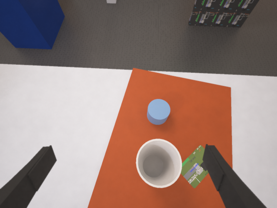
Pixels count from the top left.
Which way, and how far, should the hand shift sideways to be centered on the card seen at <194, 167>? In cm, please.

right by 13.7 cm

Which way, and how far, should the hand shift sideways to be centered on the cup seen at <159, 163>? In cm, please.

right by 5.3 cm

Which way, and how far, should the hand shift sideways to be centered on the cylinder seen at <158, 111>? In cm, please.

right by 5.3 cm

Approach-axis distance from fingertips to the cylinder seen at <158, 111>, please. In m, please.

around 0.246 m

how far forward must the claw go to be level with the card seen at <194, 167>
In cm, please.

around 17.2 cm

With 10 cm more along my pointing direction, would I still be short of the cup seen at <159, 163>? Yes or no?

yes

